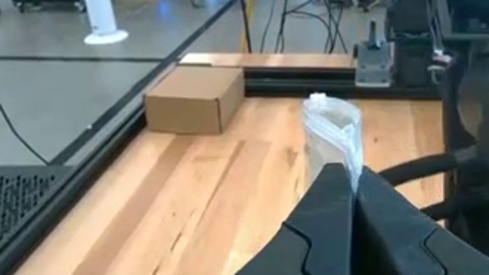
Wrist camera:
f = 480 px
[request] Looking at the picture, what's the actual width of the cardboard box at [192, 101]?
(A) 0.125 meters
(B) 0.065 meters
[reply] A
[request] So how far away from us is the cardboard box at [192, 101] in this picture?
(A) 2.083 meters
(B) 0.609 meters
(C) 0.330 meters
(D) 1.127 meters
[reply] B
